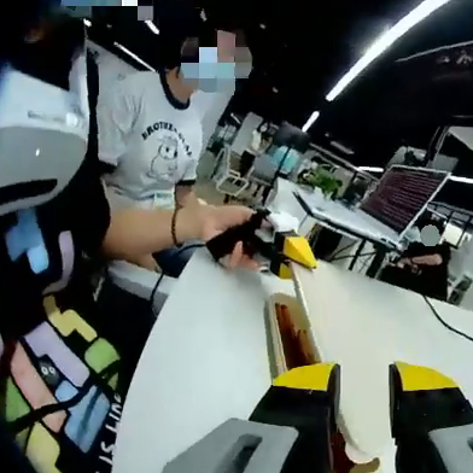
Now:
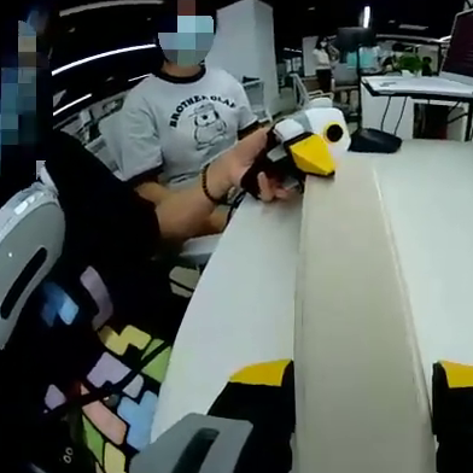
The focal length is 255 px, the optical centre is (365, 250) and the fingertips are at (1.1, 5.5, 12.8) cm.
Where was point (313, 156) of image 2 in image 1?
[303, 252]
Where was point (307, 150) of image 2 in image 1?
[299, 246]
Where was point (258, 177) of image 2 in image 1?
[236, 245]
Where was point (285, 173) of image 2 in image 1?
[257, 251]
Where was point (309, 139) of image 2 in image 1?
[299, 238]
